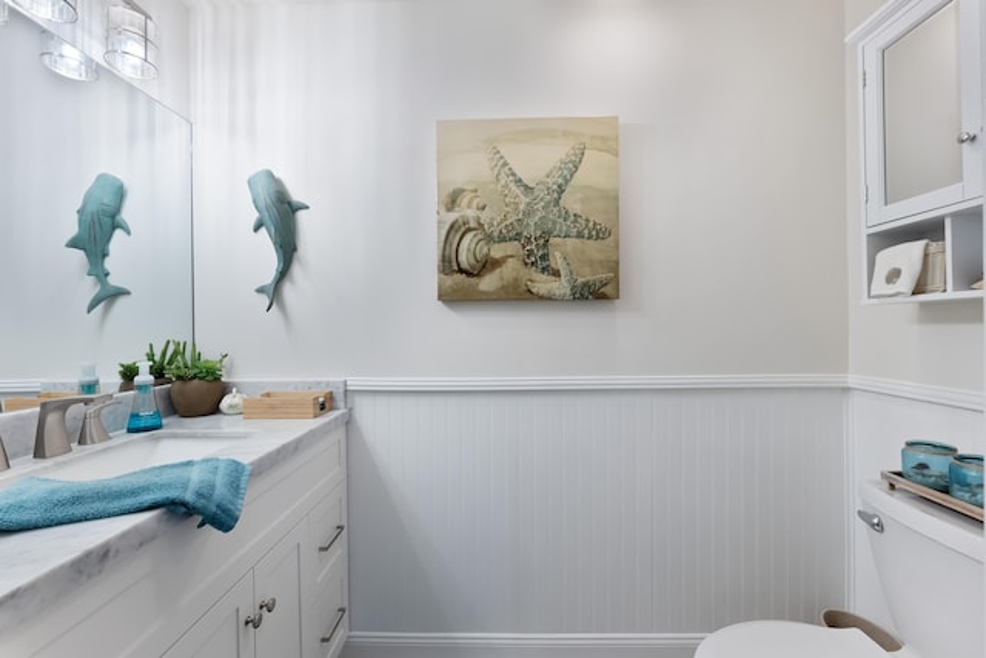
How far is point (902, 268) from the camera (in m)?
1.311
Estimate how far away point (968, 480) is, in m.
1.076
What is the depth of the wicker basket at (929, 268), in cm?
124.8
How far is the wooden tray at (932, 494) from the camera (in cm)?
112.3
